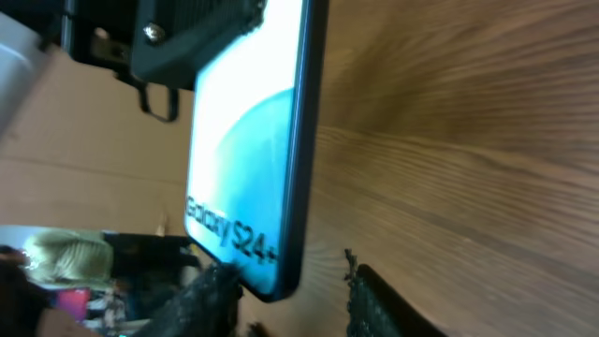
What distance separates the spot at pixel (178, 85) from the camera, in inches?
5.5 inches
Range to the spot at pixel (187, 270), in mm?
3362 millimeters
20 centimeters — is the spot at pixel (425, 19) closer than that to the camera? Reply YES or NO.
NO
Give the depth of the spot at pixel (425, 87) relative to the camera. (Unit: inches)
13.3 inches
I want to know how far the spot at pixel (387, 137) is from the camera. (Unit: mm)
372 millimeters
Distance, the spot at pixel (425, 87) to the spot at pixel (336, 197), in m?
0.183 meters
